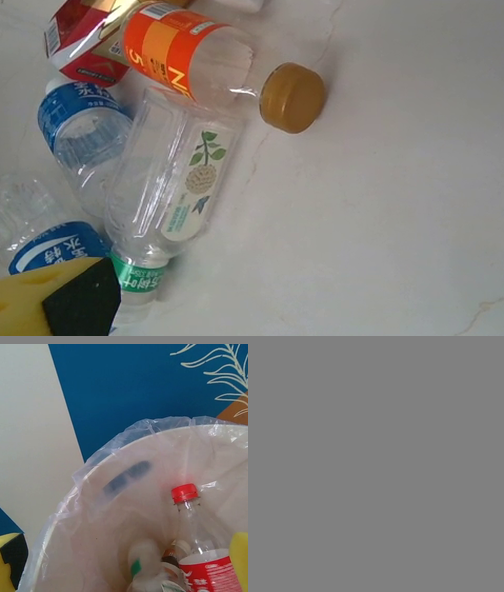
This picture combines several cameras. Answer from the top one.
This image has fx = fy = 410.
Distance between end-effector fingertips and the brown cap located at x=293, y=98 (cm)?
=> 15.0 centimeters
